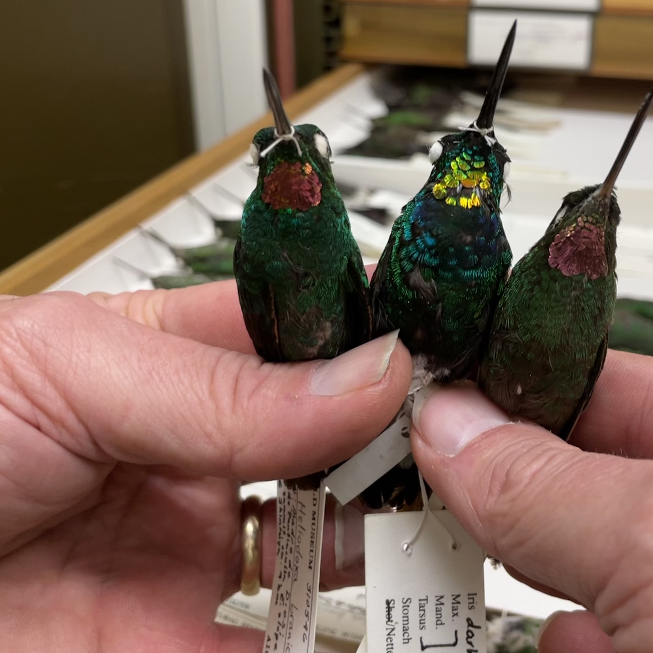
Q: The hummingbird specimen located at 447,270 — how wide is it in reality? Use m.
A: Approx. 0.030 meters
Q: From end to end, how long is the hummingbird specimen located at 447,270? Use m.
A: Approx. 0.118 meters
